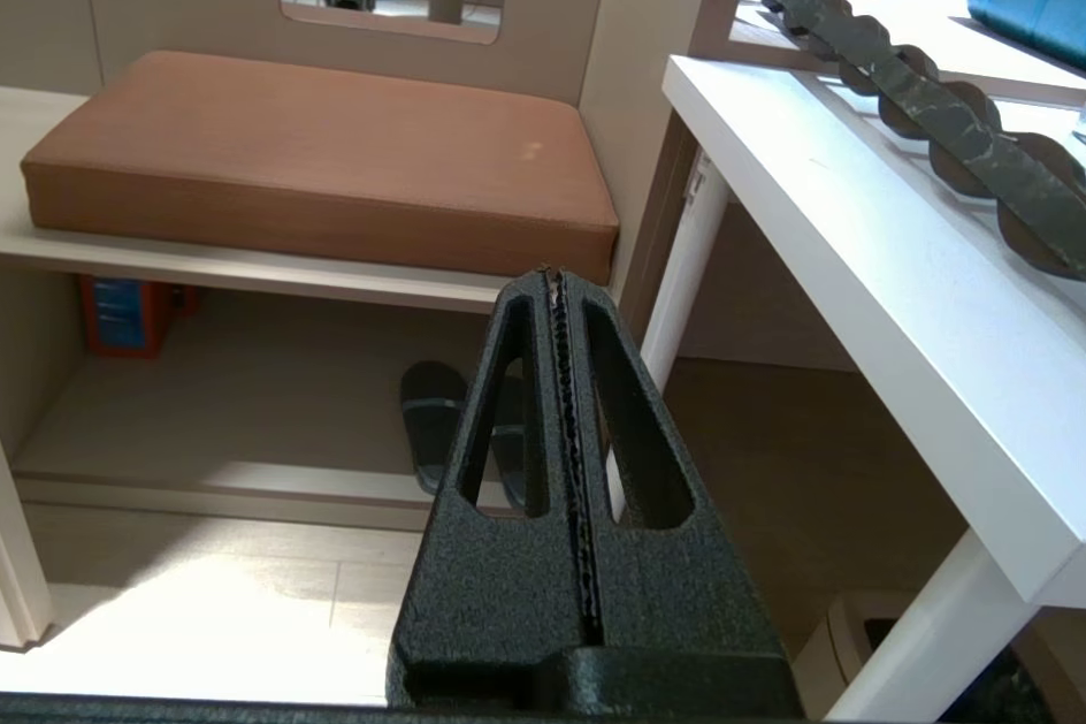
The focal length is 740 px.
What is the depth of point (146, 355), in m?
1.19
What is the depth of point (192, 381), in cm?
115.4
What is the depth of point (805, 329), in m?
1.45
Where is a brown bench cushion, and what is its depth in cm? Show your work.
Location: (228, 151)
Endpoints: (48, 133), (607, 192)
Apparent size = sqrt((607 - 48)**2 + (192 - 133)**2) = 562 px
Real size ~ 64.7 cm
Distance from the camera = focal length * real size / apparent size = 740 * 64.7 / 562 = 85.2 cm
